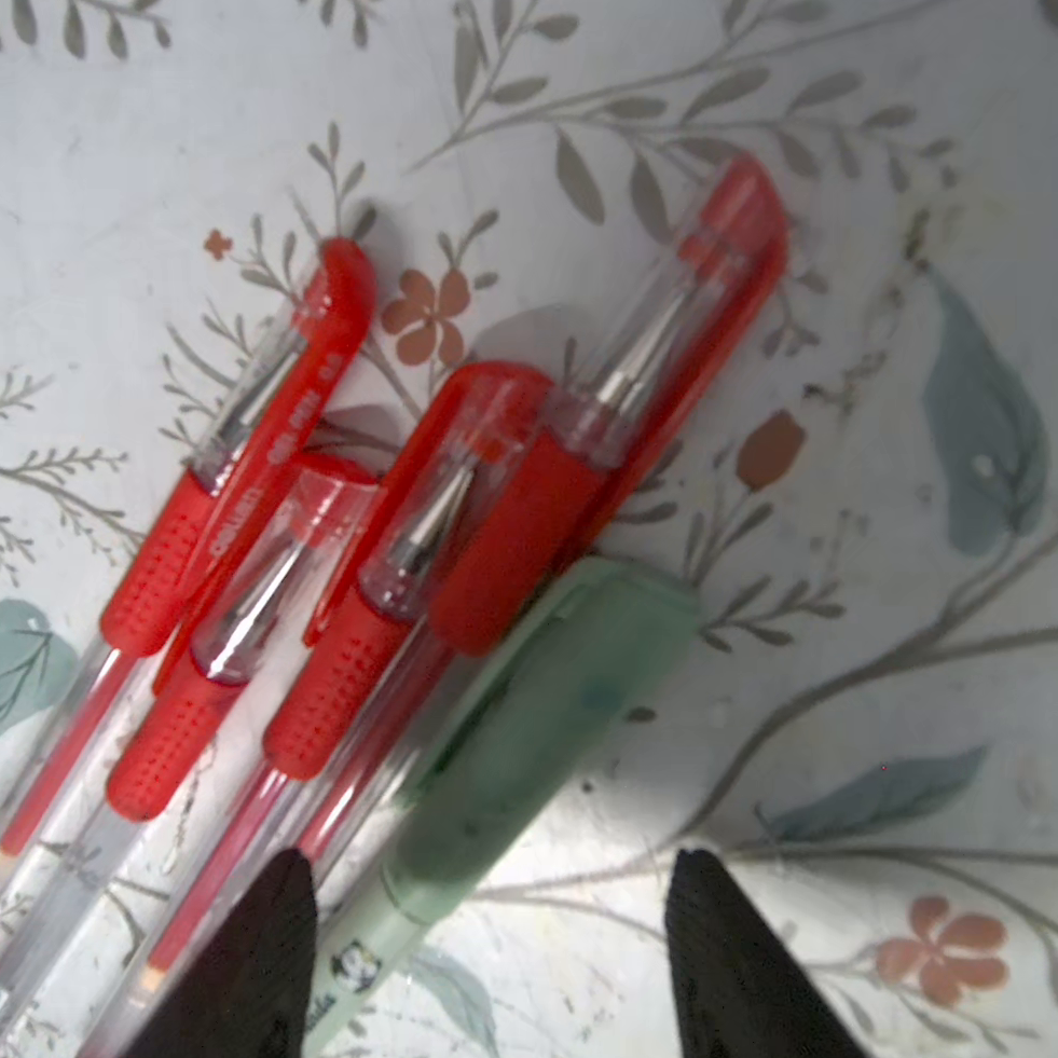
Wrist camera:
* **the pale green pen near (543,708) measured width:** 1.7 cm.
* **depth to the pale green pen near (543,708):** 9.5 cm.
